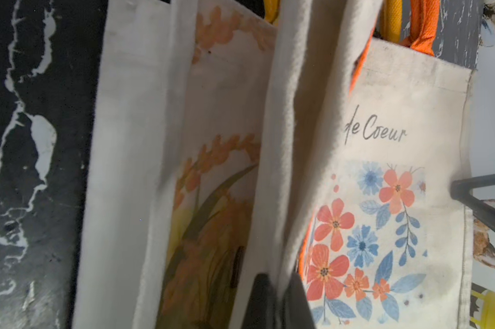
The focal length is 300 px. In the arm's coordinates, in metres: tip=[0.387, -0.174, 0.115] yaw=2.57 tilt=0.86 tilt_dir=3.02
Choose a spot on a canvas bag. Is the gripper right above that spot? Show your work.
Canvas bag: at (411, 89)
Spot straight below the gripper: (147, 202)
Gap right in the image ≈ 0.212 m
Gap up in the image ≈ 0.054 m
Image right, in the arm's axes = (cos(yaw), sin(yaw)) = (cos(2.57), sin(2.57)) = (-0.841, 0.541)
Image up, in the arm's axes = (-sin(yaw), cos(yaw)) = (-0.541, -0.841)
Move = gap right × image right + gap up × image up = 0.212 × (-0.841, 0.541) + 0.054 × (-0.541, -0.841) = (-0.208, 0.069) m
New position = tip + move = (0.387, -0.174) + (-0.208, 0.069) = (0.179, -0.105) m
Distance to move = √((-0.208)² + 0.069²) = 0.219 m
Lined up (within 0.02 m)? 0.219 ≥ 0.02, so no
